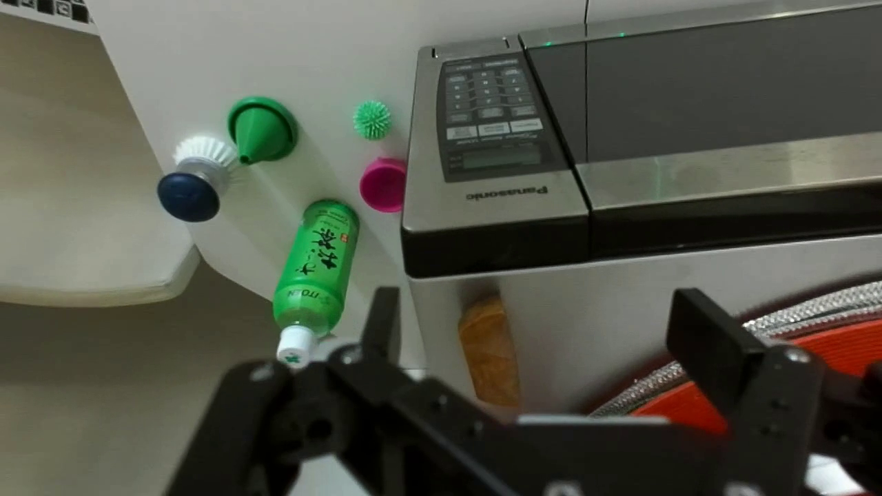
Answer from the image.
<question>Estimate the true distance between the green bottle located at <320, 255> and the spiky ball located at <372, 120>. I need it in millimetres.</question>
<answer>Approximately 145 mm</answer>
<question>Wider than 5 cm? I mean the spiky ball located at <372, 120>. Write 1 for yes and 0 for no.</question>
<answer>0</answer>
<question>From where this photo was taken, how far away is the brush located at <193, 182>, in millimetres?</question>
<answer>Approximately 495 mm</answer>
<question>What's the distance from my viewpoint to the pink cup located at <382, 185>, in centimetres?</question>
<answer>Approximately 54.1 cm</answer>
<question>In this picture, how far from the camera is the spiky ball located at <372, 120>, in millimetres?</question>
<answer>Approximately 500 mm</answer>
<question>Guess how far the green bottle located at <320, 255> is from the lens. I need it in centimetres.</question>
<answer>Approximately 51.0 cm</answer>
